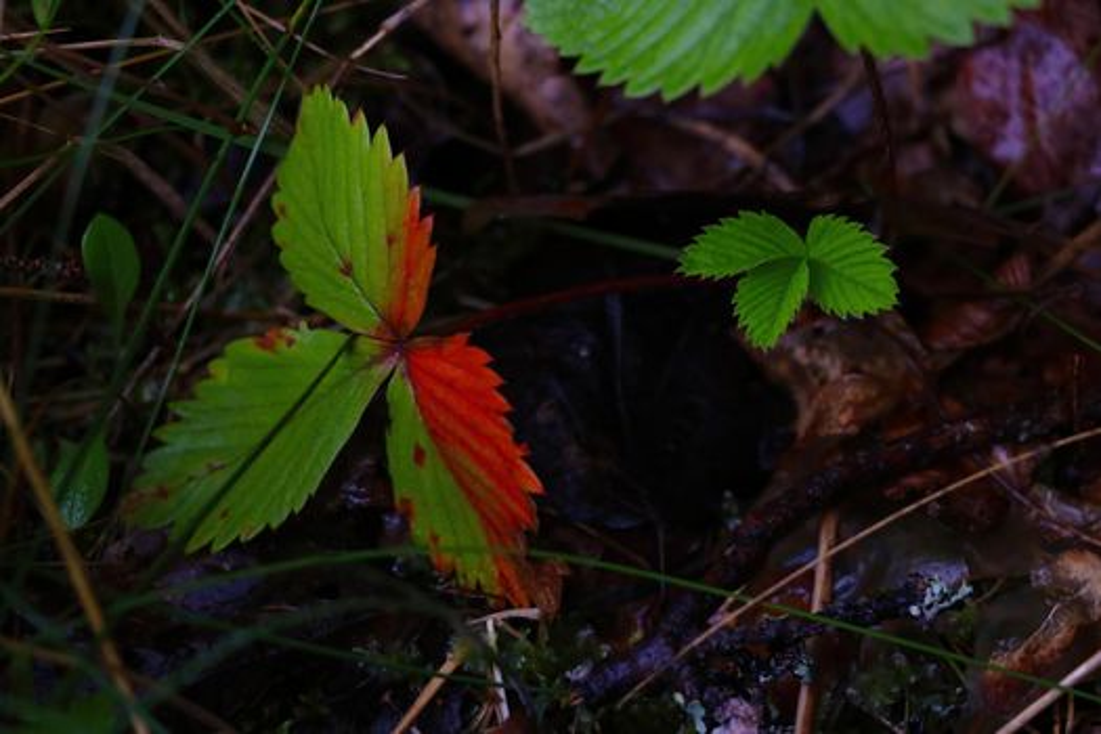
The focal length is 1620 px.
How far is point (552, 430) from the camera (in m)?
0.245
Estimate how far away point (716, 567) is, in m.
0.227
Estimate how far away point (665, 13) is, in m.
0.203
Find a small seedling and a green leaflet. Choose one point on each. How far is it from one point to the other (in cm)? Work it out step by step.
Small seedling: at (793, 269), depth ≈ 22.0 cm
Green leaflet: at (256, 435), depth ≈ 22.3 cm
Difference across the image ≈ 7.7 cm
Depth difference = 22.3 - 22.0 = 0.3 cm
Straight-line distance = √(difference across the image² + depth difference²) = √(7.7² + 0.3²) = 7.7 cm
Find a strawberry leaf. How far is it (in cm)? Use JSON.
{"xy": [460, 466], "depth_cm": 21.9}
